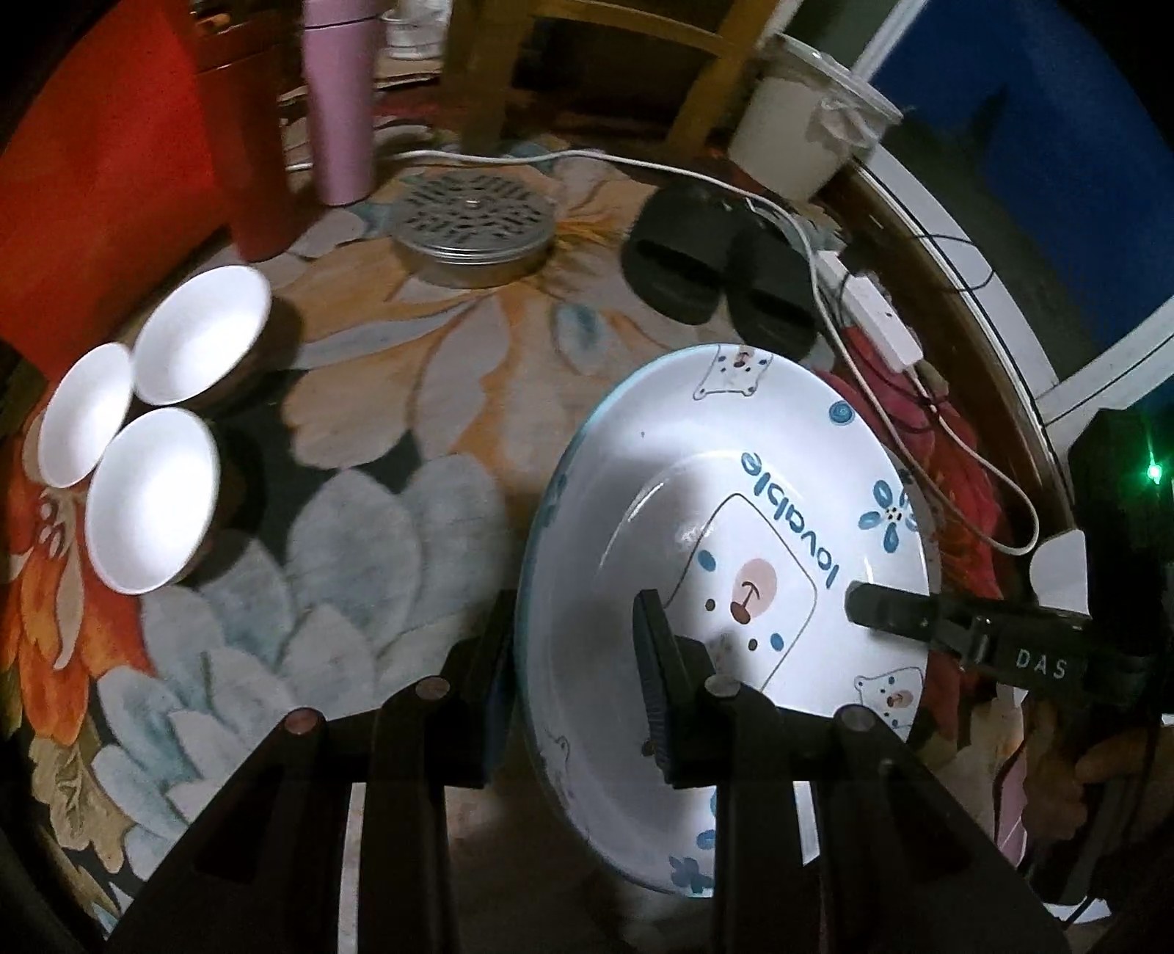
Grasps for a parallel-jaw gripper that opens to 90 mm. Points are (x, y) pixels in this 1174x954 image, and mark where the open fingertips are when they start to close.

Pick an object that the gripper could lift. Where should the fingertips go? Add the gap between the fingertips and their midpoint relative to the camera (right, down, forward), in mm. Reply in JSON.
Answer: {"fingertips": [[916, 500], [921, 462]], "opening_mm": 57, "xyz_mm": [353, -10, 383]}

